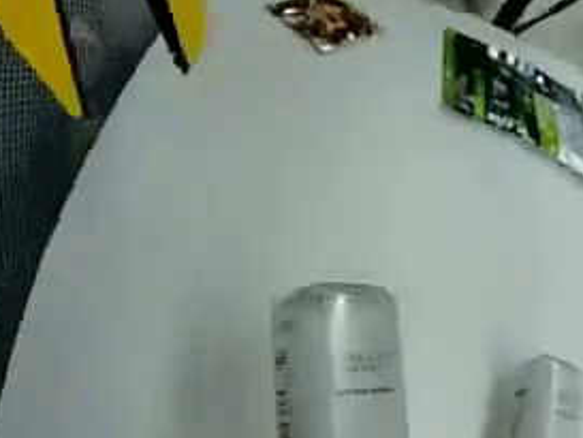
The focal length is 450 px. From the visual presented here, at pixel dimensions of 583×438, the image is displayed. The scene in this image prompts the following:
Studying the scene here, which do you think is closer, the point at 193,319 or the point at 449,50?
the point at 193,319

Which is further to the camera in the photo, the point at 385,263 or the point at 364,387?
the point at 385,263

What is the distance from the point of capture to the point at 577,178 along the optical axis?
10.87 inches

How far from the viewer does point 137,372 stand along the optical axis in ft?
0.510

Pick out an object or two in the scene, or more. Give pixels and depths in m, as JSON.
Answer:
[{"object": "green packet", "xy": [526, 95], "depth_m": 0.307}, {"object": "small brown packet", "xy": [323, 20], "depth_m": 0.295}]

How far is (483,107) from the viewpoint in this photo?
0.928ft

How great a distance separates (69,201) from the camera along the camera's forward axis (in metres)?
0.186

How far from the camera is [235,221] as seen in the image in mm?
198

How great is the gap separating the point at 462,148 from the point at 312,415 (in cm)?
20.7

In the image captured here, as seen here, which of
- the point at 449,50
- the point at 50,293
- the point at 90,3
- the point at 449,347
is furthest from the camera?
the point at 449,50

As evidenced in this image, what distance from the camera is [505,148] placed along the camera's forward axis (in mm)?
269

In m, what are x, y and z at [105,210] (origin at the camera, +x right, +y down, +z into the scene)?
(-0.082, -0.006, 0.187)

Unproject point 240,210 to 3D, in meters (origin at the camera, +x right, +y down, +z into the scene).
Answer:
(-0.023, -0.004, 0.201)

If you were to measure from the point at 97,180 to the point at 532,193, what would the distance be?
24.6 cm

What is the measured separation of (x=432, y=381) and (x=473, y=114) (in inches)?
7.13

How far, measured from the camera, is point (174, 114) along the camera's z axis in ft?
0.731

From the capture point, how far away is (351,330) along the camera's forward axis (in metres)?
0.107

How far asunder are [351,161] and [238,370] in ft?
0.396
